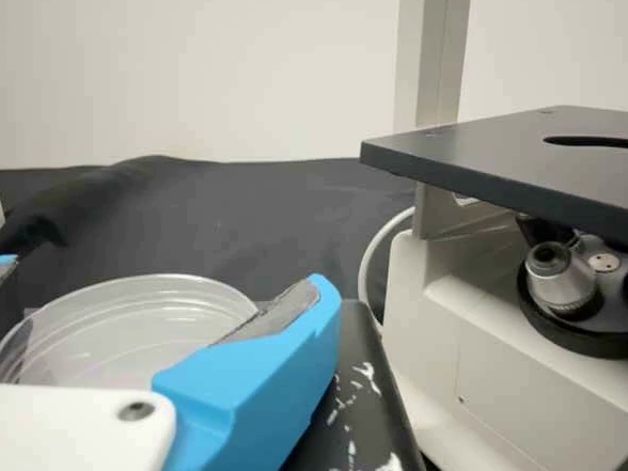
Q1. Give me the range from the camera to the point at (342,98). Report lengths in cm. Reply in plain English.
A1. 110.2 centimeters.

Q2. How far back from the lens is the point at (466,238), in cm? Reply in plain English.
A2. 31.0 centimeters or so.

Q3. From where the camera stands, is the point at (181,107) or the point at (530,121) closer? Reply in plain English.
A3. It looks like the point at (530,121) is nearer.

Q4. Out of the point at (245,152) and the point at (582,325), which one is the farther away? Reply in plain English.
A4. the point at (245,152)

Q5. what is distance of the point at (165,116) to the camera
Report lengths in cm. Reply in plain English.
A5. 113.9 centimeters or so.

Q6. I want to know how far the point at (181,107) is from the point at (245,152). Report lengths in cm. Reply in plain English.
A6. approx 18.3 centimeters

